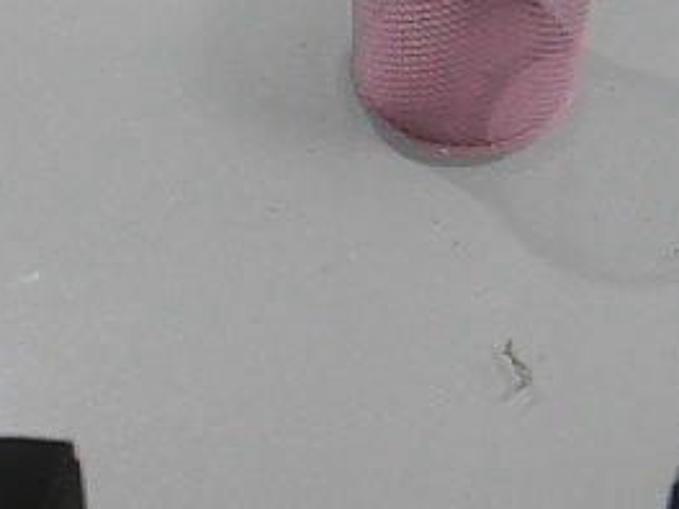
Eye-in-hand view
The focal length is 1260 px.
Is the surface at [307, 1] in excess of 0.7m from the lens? no
